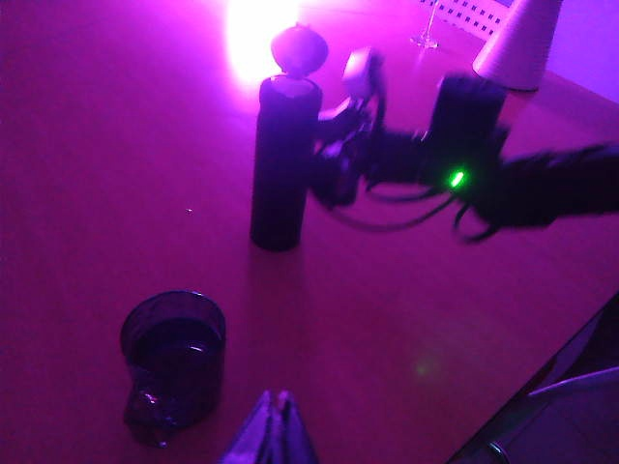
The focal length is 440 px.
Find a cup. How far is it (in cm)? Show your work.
Location: (175, 353)
Edges: (169, 291), (179, 430)
Apparent size = sqrt((179 - 169)**2 + (430 - 291)**2) = 139 px
Actual size ~ 11.8 cm
Depth = focal length * actual size / apparent size = 440 * 11.8 / 139 = 37.4 cm
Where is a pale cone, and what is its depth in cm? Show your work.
Location: (517, 43)
Edges: (492, 34), (549, 48)
Apparent size = sqrt((549 - 492)**2 + (48 - 34)**2) = 59 px
Actual size ~ 13.0 cm
Depth = focal length * actual size / apparent size = 440 * 13.0 / 59 = 96.9 cm
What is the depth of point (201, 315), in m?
0.386
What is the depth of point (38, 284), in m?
0.469
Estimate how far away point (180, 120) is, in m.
0.741
